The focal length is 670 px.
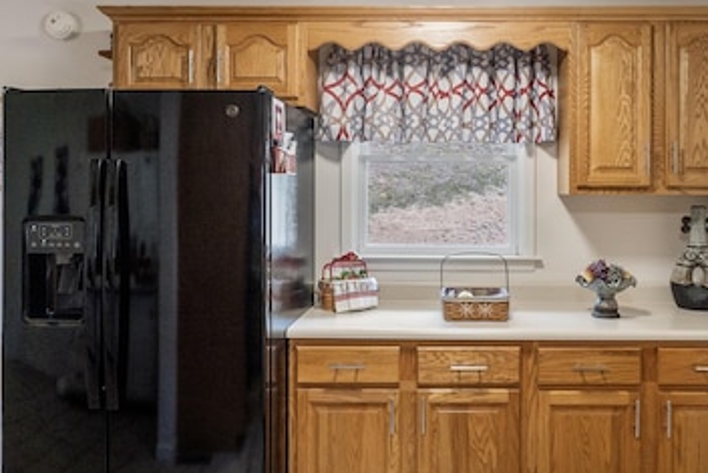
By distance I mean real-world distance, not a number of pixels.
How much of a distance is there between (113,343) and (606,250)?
2.14 m

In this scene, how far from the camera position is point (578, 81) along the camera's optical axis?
274cm

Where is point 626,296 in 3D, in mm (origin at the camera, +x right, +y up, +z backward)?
(1307, -291, -3087)

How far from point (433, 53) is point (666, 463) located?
2.00m

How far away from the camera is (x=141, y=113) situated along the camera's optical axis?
233 cm

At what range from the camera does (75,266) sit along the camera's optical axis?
2.42m

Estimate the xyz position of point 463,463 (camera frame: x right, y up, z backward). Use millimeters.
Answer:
(429, -868, -2602)

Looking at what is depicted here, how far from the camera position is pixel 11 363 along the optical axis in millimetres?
2504

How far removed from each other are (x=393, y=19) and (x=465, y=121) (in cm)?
59

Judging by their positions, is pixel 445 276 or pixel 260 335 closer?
pixel 260 335

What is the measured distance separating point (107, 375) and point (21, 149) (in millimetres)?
816

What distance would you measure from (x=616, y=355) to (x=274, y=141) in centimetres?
151

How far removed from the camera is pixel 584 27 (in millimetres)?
2713

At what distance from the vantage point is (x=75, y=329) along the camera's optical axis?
7.97ft

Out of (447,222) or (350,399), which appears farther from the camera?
(447,222)

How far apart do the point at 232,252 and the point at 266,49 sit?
3.34 ft

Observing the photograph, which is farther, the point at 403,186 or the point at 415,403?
the point at 403,186

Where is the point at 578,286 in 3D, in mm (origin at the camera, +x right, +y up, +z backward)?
(1082, -243, -3127)

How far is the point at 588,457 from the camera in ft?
8.32

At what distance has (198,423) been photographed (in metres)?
2.43

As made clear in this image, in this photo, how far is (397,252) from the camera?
10.7 feet
